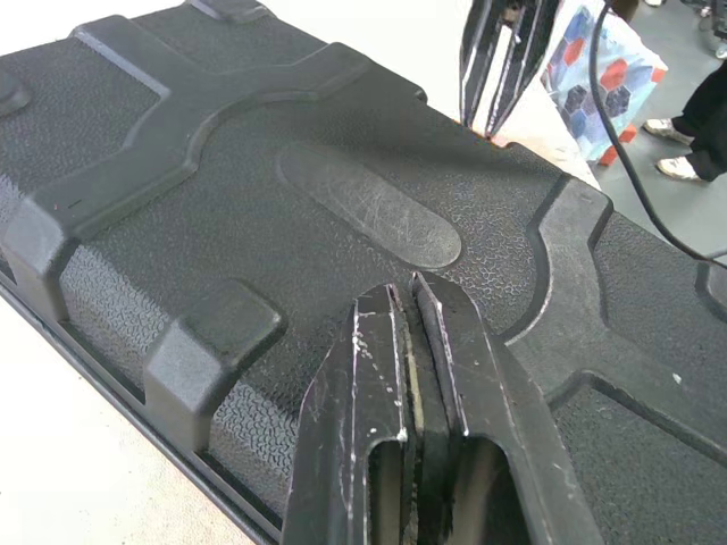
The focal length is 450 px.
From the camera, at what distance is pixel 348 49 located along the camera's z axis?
0.652 ft

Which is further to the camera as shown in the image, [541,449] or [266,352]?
[266,352]

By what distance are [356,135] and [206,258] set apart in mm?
75

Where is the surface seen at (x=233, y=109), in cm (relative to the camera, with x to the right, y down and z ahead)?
(-4.5, -5.7, 15.5)

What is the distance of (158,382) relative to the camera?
10.6cm

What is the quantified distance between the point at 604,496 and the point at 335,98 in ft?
0.508

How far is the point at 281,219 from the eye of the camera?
12.8 cm

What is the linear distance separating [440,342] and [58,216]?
10.3cm

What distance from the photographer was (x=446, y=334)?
7.1 centimetres

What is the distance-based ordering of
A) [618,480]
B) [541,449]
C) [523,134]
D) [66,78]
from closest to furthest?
[541,449] < [618,480] < [66,78] < [523,134]

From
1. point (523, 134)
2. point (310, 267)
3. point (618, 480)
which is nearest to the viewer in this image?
point (618, 480)

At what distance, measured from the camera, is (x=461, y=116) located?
168 mm

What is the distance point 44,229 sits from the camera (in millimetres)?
113

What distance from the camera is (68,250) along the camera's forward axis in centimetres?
11.3

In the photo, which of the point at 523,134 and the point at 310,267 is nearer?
the point at 310,267

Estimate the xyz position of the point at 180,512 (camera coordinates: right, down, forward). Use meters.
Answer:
(-0.046, 0.060, 0.110)

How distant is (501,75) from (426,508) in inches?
6.09

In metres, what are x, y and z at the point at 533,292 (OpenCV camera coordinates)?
(0.047, 0.005, 0.125)

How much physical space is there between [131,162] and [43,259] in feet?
0.116

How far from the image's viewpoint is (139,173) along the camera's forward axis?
127 millimetres

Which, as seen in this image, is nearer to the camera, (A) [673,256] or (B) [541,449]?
(B) [541,449]

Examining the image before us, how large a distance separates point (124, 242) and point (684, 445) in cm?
14.7

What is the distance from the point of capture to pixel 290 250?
0.121 m
